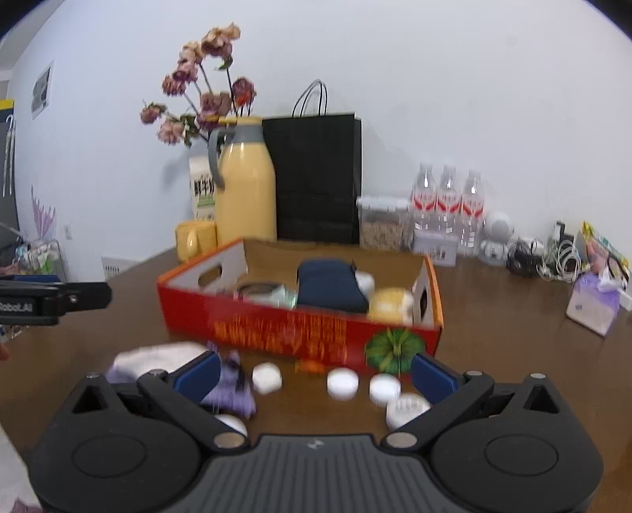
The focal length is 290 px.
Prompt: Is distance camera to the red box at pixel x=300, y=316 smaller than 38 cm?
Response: Yes

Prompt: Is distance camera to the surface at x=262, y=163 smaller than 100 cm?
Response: Yes

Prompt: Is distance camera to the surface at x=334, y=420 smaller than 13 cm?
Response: No

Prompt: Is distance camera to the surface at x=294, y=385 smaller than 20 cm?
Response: No

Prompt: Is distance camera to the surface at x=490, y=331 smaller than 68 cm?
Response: Yes

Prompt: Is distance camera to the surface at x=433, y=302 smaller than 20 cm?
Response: No

